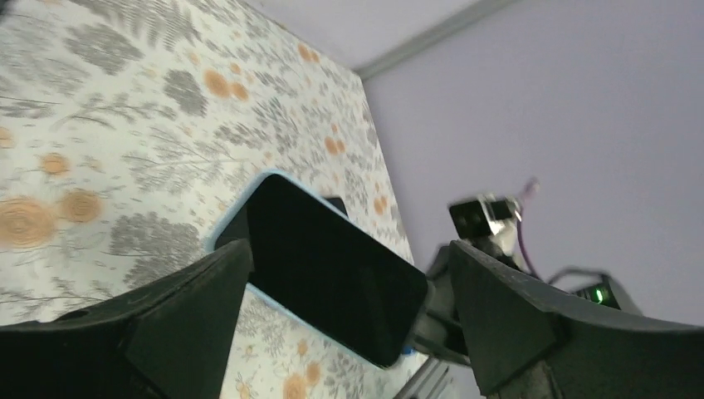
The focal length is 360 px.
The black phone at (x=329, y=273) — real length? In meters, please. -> 0.141 metres
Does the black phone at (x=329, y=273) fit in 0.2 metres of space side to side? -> Yep
